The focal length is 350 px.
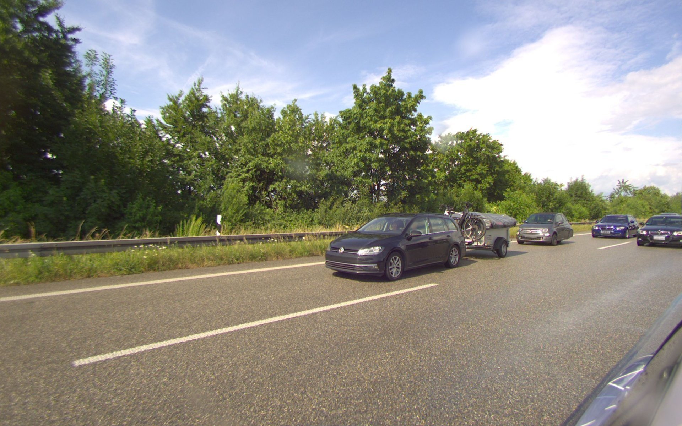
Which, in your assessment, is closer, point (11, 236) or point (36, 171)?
point (11, 236)

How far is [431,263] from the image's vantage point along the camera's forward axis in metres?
8.59

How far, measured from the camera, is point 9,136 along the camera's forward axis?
37.6 feet

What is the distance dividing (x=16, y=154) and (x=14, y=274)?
682 centimetres

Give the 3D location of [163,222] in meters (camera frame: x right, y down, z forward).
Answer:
(-6.01, 0.44, 12.25)

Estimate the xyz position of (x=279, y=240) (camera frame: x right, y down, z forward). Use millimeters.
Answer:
(-1870, 988, 11540)

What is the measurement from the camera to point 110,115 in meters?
12.5

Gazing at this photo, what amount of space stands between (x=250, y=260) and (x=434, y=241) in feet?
17.2

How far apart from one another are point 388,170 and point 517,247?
10.00m

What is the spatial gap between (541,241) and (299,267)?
13.1 metres

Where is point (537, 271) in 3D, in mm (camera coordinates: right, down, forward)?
(4916, 1474, 8626)

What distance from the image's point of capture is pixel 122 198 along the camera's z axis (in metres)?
11.4

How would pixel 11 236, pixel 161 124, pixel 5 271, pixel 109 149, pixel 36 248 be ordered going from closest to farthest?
pixel 5 271 < pixel 36 248 < pixel 11 236 < pixel 109 149 < pixel 161 124

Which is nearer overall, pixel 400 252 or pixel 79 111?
pixel 400 252

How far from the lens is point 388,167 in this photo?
72.8 feet

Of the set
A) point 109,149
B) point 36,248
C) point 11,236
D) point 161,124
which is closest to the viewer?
point 36,248

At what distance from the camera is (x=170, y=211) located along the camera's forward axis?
13.9 metres

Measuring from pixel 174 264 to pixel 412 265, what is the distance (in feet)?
19.7

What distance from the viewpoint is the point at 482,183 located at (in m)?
33.3

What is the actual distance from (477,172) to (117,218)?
30.5m

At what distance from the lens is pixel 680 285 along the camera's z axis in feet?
23.2

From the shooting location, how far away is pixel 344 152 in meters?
21.8
